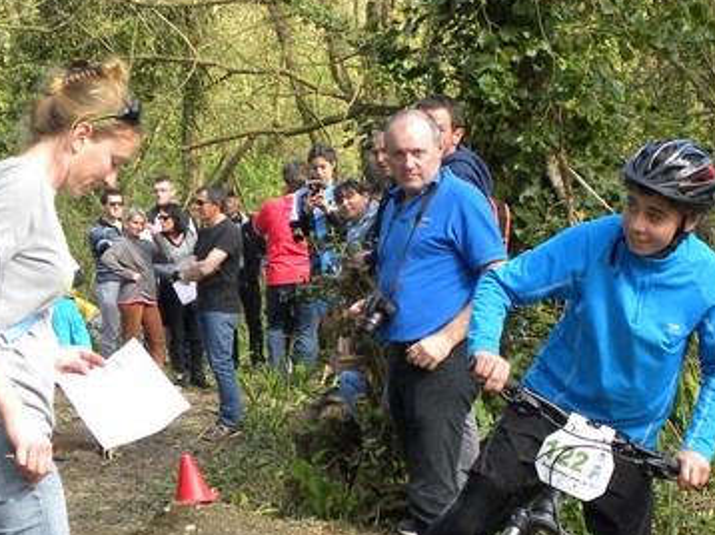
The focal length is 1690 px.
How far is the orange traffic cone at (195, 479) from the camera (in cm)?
982.8
